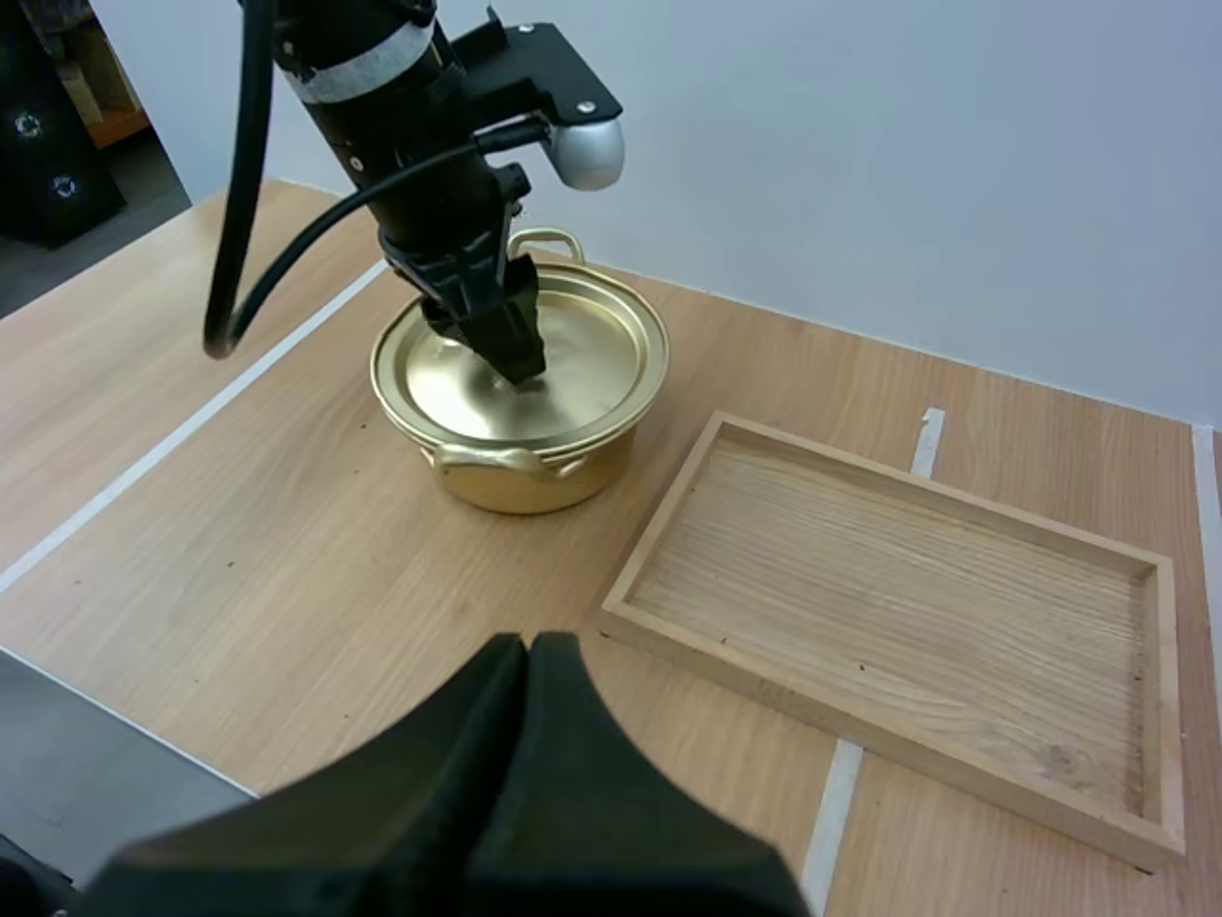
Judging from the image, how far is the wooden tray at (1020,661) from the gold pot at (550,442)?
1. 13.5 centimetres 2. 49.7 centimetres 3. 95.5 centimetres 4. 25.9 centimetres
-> 4.
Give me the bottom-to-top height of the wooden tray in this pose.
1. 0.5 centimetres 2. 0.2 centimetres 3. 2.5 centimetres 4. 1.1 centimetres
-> 3.
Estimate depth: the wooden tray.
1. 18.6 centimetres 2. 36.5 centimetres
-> 2.
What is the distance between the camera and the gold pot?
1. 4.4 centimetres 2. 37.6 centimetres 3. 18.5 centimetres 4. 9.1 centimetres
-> 2.
